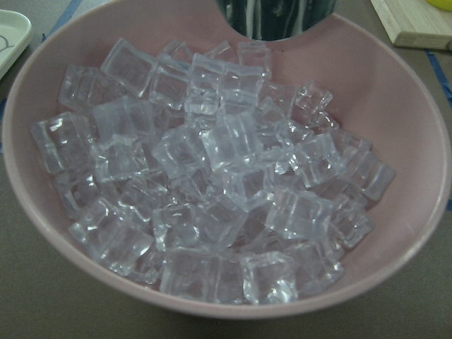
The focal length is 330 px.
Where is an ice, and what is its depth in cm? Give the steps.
Location: (131, 66)
Endpoints: (109, 54), (150, 80)
Size in the image = sqrt((150 - 109)**2 + (80 - 54)**2) = 49 px
Physical size ~ 2.7 cm
Distance from the camera = focal length * physical size / size in the image = 330 * 2.7 / 49 = 18.2 cm
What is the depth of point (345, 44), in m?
0.206
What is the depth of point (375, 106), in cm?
19.8
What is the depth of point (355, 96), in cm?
21.0
